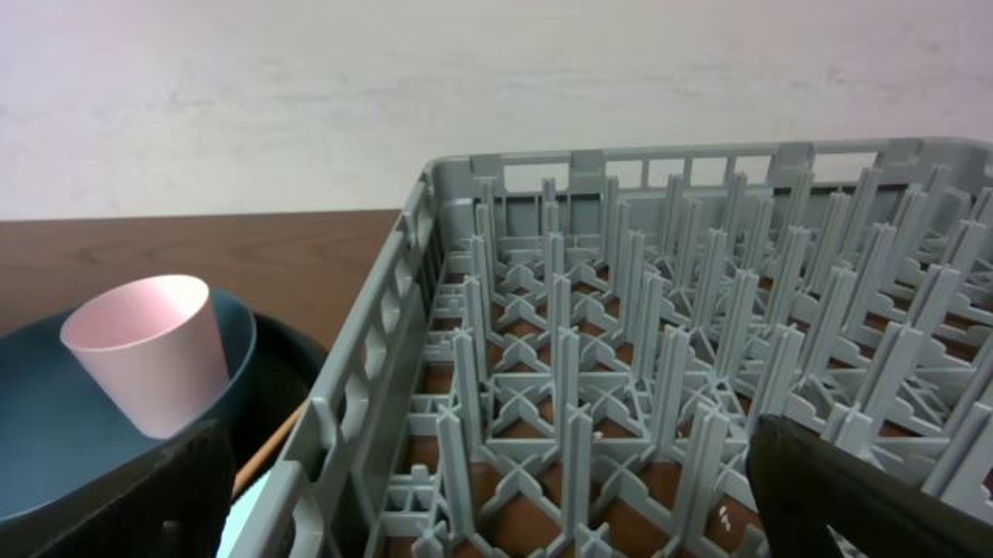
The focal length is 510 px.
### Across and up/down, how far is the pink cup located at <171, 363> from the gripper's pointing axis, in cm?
Move 18.4 cm left and 9.2 cm down.

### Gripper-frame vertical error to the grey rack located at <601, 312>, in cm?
You'd move 11.3 cm down.

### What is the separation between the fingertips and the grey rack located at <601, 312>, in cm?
About 30.0 cm.

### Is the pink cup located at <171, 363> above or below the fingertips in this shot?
In the shot, the pink cup located at <171, 363> is above the fingertips.

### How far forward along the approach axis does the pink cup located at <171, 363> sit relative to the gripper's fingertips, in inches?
6.5 in more.

